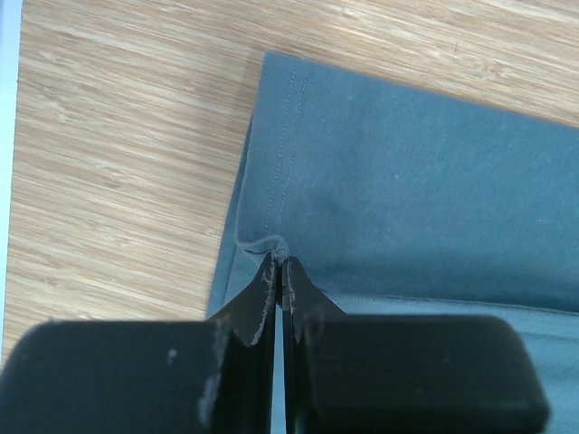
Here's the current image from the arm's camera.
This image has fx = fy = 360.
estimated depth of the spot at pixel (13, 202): 20.5 cm
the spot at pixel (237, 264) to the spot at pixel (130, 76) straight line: 11.4 cm
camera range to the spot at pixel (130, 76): 18.2 cm
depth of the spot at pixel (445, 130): 17.5 cm
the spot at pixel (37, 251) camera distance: 21.2 cm
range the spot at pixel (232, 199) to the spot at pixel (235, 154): 2.5 cm
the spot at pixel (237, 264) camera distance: 20.2 cm
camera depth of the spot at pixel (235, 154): 18.9 cm
